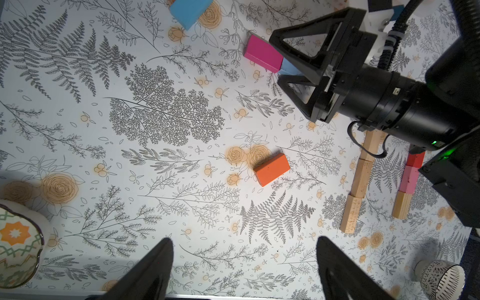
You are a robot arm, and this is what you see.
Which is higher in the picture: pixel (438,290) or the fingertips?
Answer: The fingertips
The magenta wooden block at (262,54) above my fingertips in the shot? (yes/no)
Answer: Yes
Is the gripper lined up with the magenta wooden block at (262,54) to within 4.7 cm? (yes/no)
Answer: No
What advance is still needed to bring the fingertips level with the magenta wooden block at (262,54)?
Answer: Roughly 23.2 cm
